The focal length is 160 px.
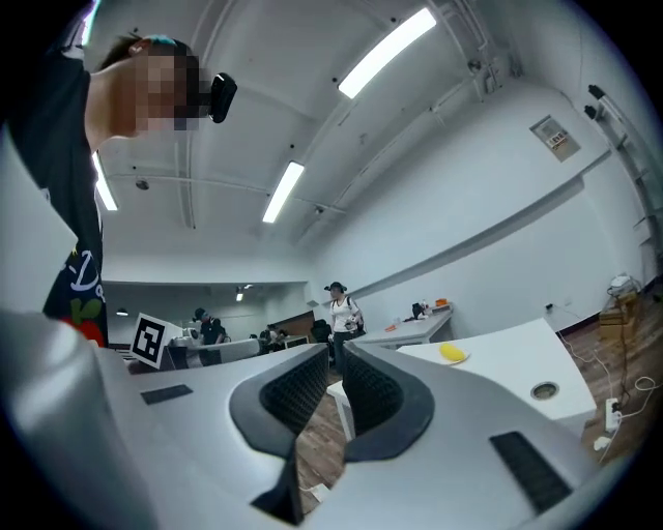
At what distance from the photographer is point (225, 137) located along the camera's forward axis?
149.2 centimetres

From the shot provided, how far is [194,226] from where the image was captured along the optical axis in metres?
2.637

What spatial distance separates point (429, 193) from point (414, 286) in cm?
134.0

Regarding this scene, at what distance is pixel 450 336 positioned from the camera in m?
1.689

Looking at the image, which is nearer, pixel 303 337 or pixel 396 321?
pixel 396 321

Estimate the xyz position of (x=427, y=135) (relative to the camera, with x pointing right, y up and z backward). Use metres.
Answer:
(1.421, 1.960, -1.735)

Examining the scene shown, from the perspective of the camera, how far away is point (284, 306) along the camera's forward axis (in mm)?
5570

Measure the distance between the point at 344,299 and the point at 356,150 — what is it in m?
2.326

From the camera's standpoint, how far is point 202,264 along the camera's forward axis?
257.5 cm

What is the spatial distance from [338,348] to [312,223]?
2.505 metres

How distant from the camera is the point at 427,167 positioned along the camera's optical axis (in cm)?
182.5

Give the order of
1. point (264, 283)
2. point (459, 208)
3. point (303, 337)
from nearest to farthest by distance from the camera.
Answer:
point (459, 208) < point (264, 283) < point (303, 337)

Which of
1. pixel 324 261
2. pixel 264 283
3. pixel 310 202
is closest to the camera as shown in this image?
pixel 310 202

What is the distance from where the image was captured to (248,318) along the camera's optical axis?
5.626 metres

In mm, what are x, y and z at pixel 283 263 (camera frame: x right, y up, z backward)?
(-1187, 44, -3672)

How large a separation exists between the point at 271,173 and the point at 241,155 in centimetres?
55.8

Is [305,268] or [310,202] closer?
[310,202]

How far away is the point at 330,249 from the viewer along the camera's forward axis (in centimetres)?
350.1

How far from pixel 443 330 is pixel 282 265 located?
339.9cm

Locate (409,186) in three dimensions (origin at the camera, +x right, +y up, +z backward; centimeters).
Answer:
(115.2, 117.6, -206.7)

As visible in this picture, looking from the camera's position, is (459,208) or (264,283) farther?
(264,283)

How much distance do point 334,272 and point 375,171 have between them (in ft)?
7.059

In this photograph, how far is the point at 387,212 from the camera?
2385 mm
